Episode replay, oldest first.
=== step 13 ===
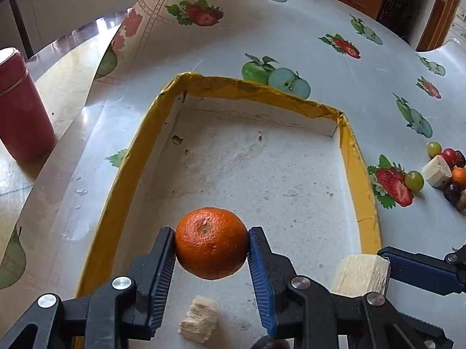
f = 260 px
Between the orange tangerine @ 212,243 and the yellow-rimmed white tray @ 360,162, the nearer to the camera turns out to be the orange tangerine.
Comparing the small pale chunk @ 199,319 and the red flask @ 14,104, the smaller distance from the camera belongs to the small pale chunk.
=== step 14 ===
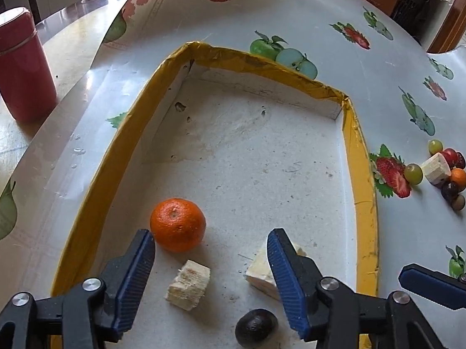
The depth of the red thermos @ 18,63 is 19.2 cm.
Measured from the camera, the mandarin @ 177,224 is 14.9 cm away.
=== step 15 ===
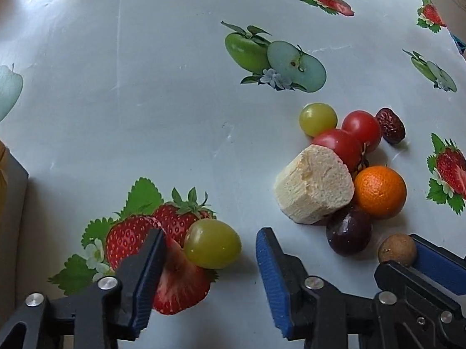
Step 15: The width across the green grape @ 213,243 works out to 2.7 cm.
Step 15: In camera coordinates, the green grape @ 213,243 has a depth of 11.0 cm.
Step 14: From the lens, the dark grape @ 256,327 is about 12.6 cm away.
